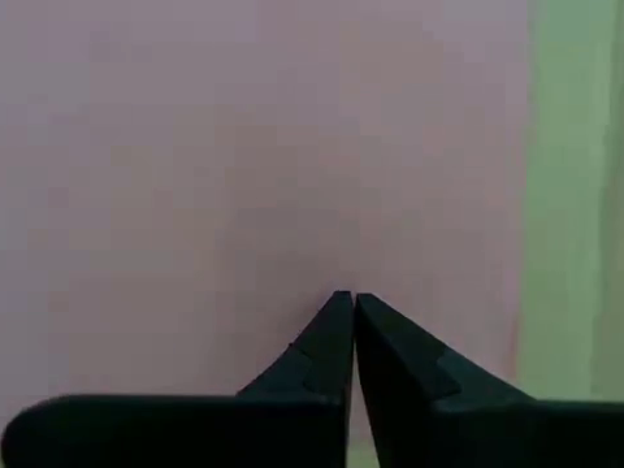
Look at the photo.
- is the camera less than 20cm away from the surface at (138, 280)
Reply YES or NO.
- YES
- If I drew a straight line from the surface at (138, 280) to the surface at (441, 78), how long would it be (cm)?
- Approx. 9.1cm
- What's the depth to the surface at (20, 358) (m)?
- Approx. 0.092m
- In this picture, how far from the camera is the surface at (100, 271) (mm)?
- Approx. 95mm
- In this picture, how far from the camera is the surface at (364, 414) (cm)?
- Approx. 10.5cm
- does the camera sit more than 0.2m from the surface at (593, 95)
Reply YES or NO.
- NO
